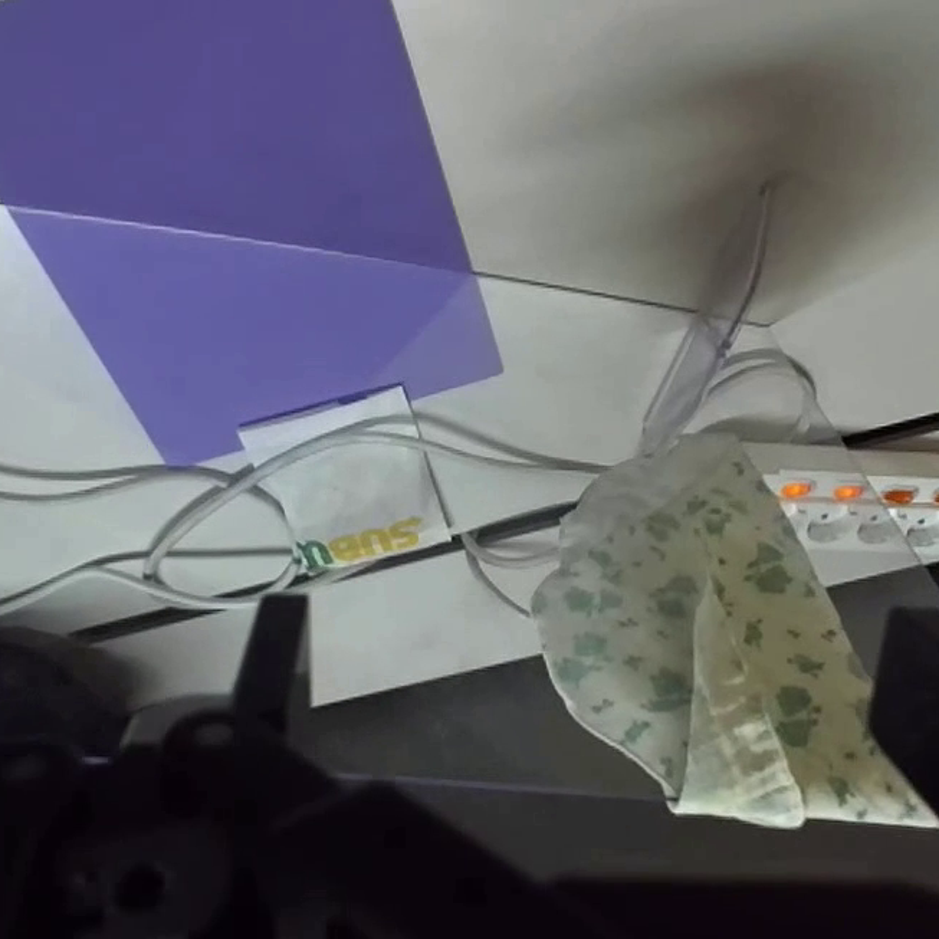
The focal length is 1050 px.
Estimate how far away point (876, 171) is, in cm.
66.0
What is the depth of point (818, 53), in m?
0.607
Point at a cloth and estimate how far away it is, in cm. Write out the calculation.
Position in the image: (770, 617)
Edge pixels: (595, 735), (837, 611)
Apparent size = √((837 − 595)² + (735 − 611)²) = 272 px
True size ≈ 11.7 cm
Distance from the camera = focal length × true size ÷ apparent size = 1050 × 11.7 ÷ 272 = 45.2 cm
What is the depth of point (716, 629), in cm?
40.8
